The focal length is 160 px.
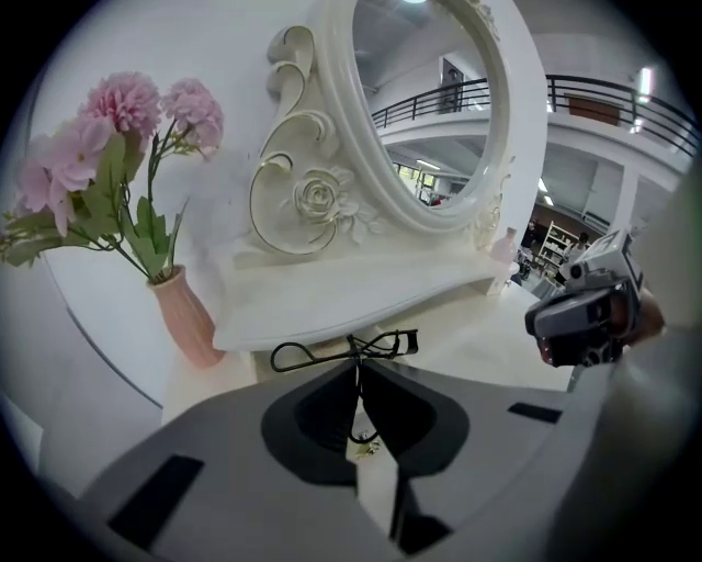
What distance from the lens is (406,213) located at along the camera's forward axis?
0.264m

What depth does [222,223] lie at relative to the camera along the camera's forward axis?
170 millimetres

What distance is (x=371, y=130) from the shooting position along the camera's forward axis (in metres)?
0.170

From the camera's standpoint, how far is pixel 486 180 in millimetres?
328

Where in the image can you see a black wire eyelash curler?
(352, 352)

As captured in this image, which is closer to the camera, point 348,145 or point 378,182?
point 348,145

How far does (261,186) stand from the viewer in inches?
6.42

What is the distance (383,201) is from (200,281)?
0.927ft

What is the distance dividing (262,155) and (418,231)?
0.922 feet

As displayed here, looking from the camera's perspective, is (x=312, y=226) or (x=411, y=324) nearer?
(x=312, y=226)

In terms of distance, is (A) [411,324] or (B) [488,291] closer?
(A) [411,324]

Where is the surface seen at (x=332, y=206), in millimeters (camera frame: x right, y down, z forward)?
(-27, -94, 202)

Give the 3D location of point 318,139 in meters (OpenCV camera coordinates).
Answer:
(-0.042, -0.168, 0.162)

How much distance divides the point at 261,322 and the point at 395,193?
247mm

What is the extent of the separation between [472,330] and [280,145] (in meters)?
0.431

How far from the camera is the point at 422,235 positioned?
1.054ft

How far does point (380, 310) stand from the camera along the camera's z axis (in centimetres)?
17.4

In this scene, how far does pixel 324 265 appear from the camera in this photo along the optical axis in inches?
9.85
